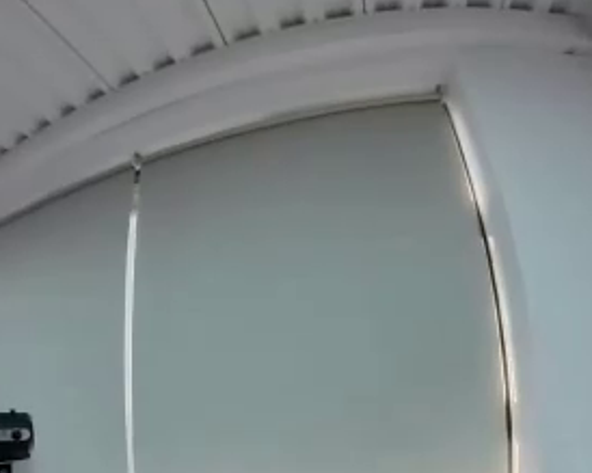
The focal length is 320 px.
### In this picture, how far from the camera is pixel (x=530, y=331)?
1.09 m.

### In this picture, how far from the camera is pixel (x=409, y=74)?
1.81 m.

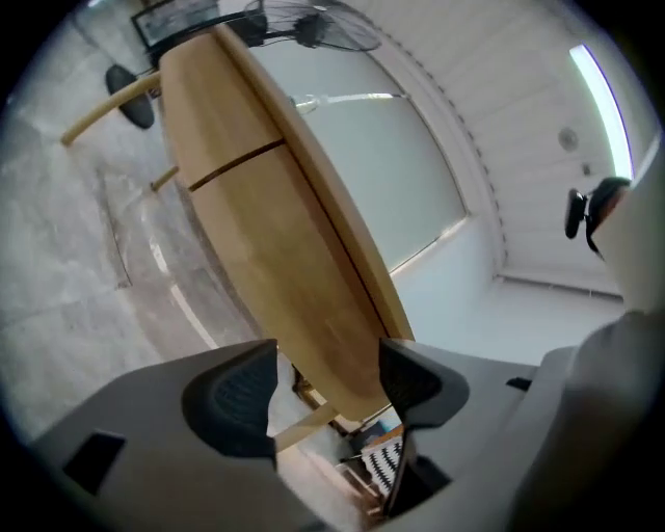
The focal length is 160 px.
### In this picture, how far from the camera is pixel (x=477, y=212)?
1.72 m.

### In this picture, how far from the camera is pixel (x=402, y=191)?
1.50 m.

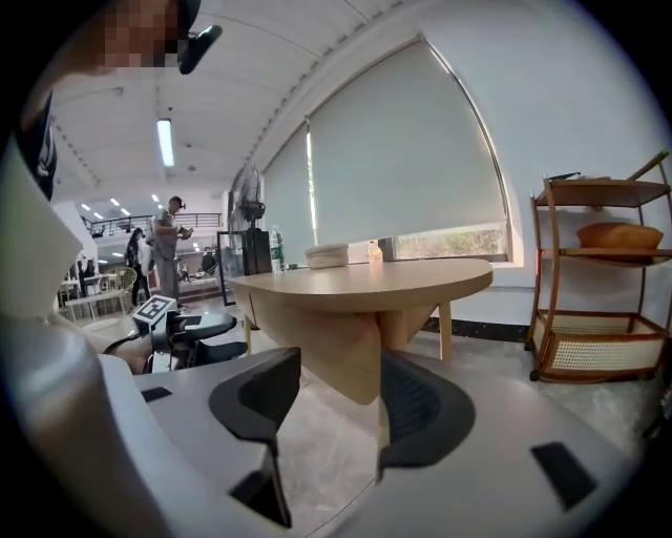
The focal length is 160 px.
### In this picture, how far from the camera is pixel (x=282, y=138)?
2.32 m.

### In this picture, how far from the camera is pixel (x=371, y=257)?
1.27 m.

